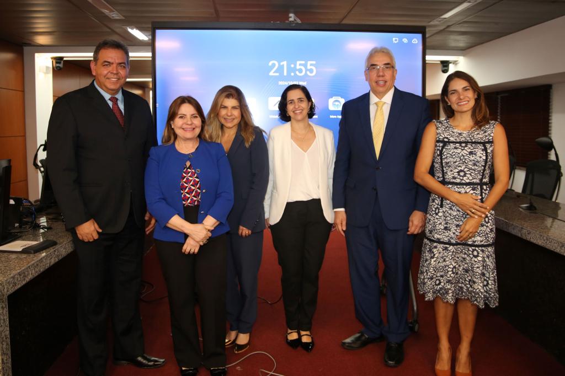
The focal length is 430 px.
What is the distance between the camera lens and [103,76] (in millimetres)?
2262

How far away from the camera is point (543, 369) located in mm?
2457

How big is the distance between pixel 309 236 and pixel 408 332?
32.4 inches

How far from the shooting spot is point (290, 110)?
251 cm

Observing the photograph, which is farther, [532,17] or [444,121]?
[532,17]

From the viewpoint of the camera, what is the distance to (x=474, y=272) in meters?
2.22

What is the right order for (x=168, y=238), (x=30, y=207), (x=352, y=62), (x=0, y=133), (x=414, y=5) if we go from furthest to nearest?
(x=0, y=133) > (x=414, y=5) > (x=352, y=62) > (x=30, y=207) > (x=168, y=238)

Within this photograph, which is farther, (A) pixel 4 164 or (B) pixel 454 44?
(B) pixel 454 44

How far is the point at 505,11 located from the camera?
5.88 m

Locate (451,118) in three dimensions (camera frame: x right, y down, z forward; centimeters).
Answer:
(93, -38, 236)

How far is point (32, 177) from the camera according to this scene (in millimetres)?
8172

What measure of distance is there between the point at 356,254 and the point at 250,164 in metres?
0.84

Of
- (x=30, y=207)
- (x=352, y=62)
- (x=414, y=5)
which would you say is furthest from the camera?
(x=414, y=5)

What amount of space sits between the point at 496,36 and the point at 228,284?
22.8 feet

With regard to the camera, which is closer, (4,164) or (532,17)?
(4,164)

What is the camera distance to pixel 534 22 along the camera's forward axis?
6445 millimetres

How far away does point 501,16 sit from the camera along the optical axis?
6156mm

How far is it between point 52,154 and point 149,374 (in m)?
1.32

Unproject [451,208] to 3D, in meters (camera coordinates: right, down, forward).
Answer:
(0.89, 0.11, 2.26)

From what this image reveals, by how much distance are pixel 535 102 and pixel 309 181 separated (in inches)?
277

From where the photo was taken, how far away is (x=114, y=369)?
8.16ft

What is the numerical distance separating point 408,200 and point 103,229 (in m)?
1.67

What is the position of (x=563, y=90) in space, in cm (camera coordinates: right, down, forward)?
(470, -163, 718)
